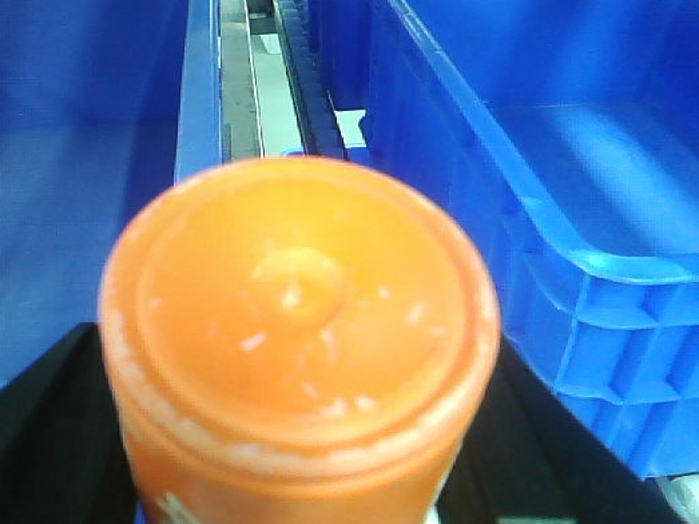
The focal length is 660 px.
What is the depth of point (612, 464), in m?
0.076
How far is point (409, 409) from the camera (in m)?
0.074
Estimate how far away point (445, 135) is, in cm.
38.6
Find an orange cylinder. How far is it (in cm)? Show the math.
Location: (297, 312)
Edge pixels: (102, 340), (499, 340)
Span in the image = 499 - 102 = 397 px
Physical span: about 4.9 cm
Distance from the camera = focal length * physical span / span in the image = 660 * 4.9 / 397 = 8.1 cm
